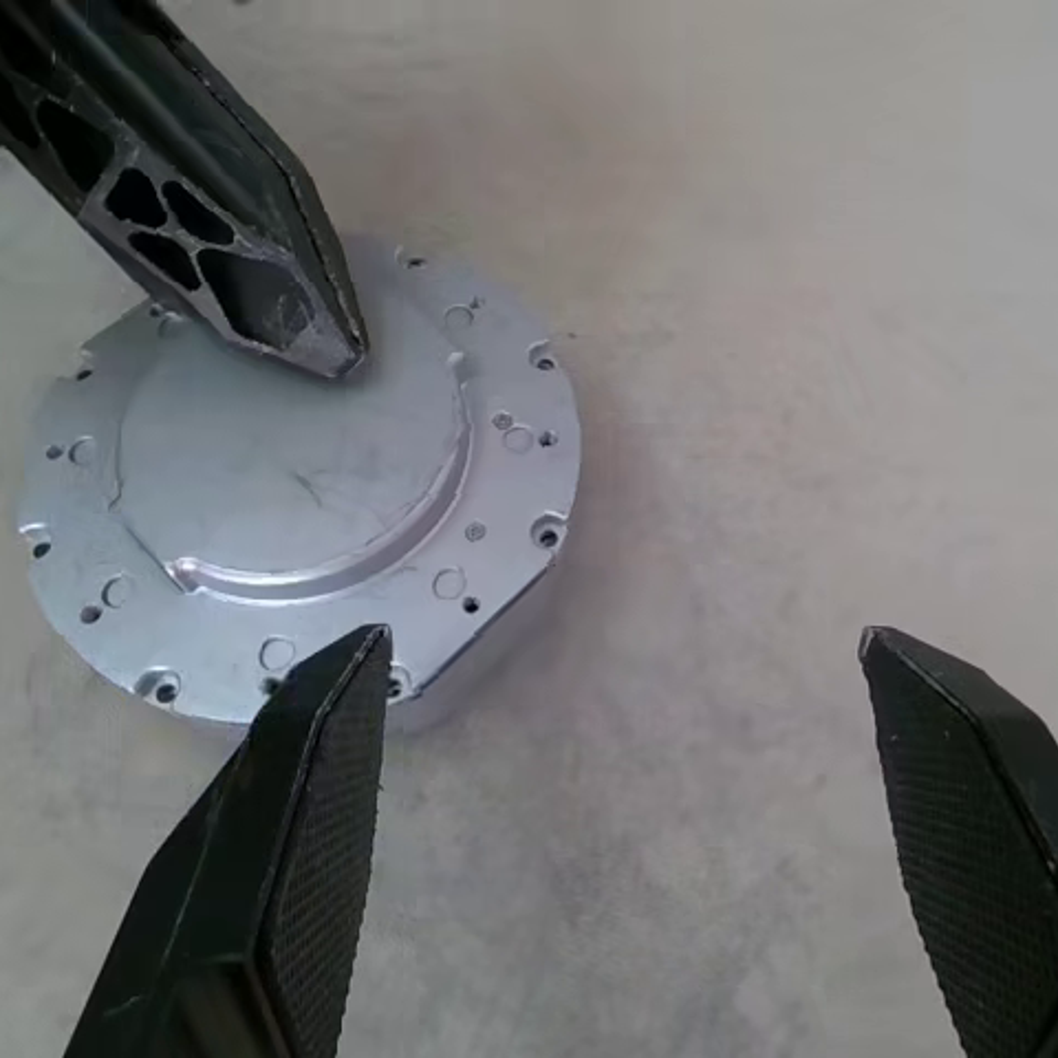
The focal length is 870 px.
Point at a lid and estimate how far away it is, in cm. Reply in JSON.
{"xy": [281, 474], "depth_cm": 13.6}
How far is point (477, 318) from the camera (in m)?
0.158
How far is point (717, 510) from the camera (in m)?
0.192
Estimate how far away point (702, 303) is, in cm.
21.6
